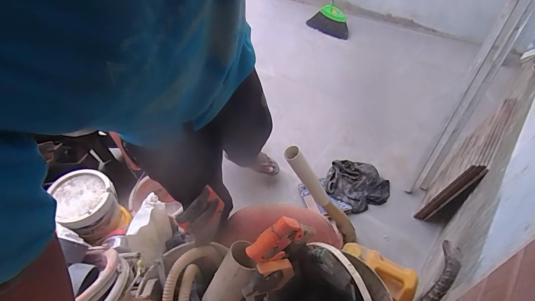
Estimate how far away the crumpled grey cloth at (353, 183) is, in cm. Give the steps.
Opposite edges: (324, 186), (389, 186)
Physical size ~ 28.5 cm
Size in the image = 389 - 324 = 65 px
Focal length ~ 310 px
Depth = focal length * physical size / size in the image = 310 * 28.5 / 65 = 135.9 cm
